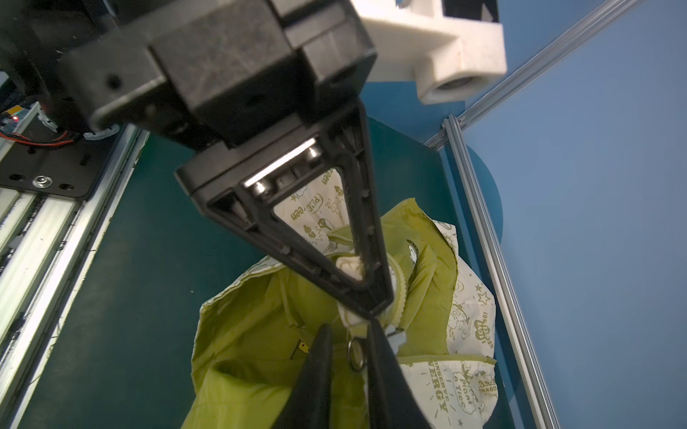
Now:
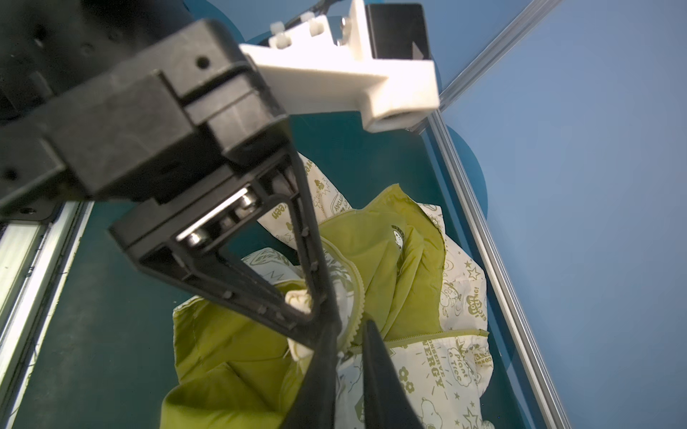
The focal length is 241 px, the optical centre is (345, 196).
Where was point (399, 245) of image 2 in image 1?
[413, 260]
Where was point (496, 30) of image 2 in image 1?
[525, 57]
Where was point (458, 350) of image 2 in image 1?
[463, 375]
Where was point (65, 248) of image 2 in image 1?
[95, 226]
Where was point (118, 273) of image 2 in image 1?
[141, 257]
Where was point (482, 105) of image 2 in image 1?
[504, 129]
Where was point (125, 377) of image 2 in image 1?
[139, 360]
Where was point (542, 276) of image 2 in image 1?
[554, 310]
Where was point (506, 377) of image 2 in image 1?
[508, 409]
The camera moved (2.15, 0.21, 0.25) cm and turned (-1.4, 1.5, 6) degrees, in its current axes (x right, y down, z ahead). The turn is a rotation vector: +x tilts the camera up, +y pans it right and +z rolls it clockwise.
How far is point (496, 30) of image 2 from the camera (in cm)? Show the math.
Same point in image 1: (525, 57)
Lens distortion: small, but non-square pixels can throw off triangulation
Estimated depth ≈ 59.5 cm
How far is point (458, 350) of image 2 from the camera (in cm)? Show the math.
Same point in image 1: (463, 375)
Lens distortion: small, but non-square pixels can throw off triangulation
Estimated depth ≈ 39.5 cm
